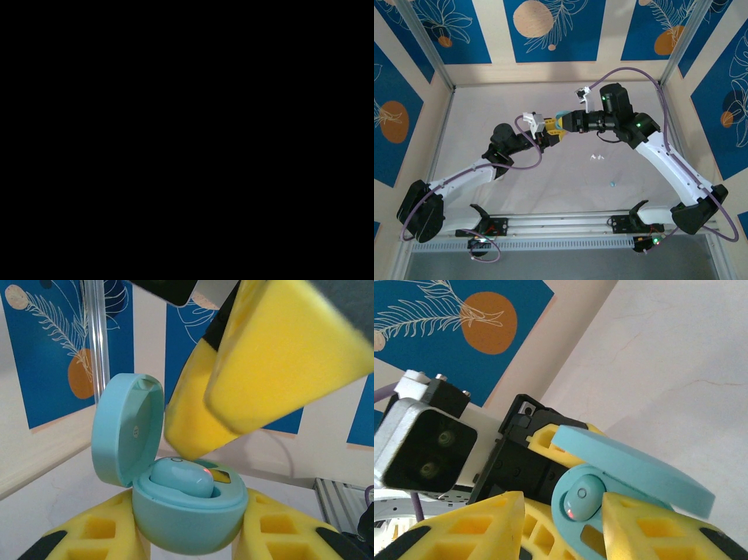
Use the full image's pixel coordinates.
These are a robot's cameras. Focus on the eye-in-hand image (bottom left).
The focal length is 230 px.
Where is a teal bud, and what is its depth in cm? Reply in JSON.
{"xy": [180, 478], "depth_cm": 7.4}
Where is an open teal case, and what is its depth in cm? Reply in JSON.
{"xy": [187, 522], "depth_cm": 6.4}
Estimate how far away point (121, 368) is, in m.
0.78
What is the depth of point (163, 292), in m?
0.12
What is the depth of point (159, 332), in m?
0.70
